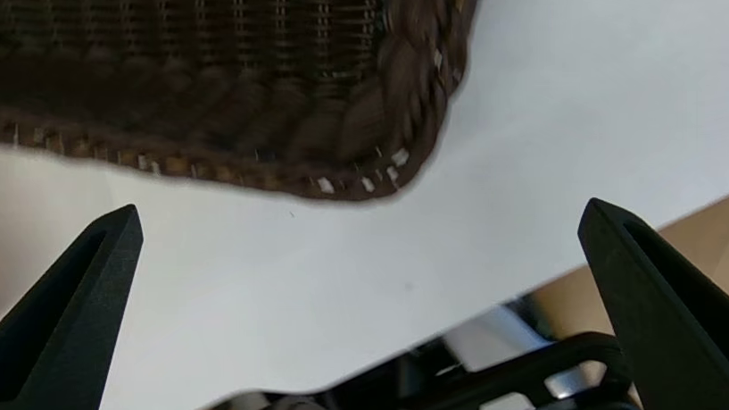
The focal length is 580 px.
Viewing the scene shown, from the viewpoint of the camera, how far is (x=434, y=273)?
1.119 ft

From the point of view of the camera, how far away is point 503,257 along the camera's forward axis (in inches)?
13.12

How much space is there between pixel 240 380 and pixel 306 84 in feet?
0.667

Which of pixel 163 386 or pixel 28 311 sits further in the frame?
pixel 163 386

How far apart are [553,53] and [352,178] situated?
0.452 feet

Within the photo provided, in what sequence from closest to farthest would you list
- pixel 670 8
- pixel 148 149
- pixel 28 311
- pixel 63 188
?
pixel 28 311, pixel 148 149, pixel 670 8, pixel 63 188

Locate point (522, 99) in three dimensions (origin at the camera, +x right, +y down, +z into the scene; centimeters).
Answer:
(8.0, -5.4, 31.2)

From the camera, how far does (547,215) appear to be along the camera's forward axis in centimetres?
32.4

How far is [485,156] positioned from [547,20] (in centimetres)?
7.3

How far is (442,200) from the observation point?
330 mm

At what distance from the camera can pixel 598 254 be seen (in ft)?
0.411

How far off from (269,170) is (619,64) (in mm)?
185

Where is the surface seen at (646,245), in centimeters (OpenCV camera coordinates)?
(5.4, 0.8, 11.6)

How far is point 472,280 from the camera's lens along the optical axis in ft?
1.112

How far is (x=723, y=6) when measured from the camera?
0.290 metres

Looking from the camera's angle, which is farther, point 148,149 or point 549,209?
point 549,209

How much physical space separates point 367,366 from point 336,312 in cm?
4.1

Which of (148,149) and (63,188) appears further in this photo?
(63,188)

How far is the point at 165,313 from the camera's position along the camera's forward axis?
14.59 inches

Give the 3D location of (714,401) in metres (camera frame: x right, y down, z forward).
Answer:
(0.051, 0.029, 0.087)

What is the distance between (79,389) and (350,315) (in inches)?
10.71

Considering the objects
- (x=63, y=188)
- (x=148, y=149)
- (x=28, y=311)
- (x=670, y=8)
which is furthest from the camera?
(x=63, y=188)

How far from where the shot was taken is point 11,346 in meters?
0.082
